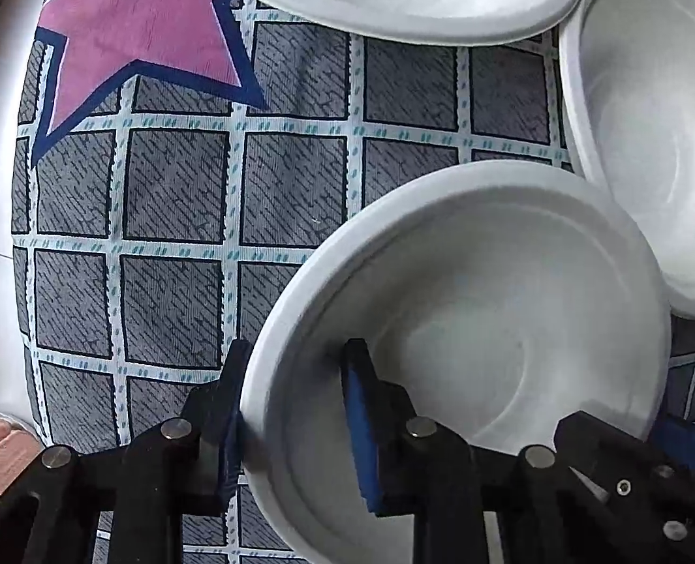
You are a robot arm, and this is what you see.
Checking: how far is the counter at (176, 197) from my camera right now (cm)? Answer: approx. 12.1 centimeters
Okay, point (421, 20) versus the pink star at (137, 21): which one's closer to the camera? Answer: point (421, 20)
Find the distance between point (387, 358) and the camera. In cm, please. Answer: approx. 13.0 centimeters
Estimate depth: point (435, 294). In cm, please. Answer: approx. 12.4 centimeters
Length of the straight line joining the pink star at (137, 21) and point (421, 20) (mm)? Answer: approx. 103 millimeters
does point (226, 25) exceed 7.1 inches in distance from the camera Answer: no
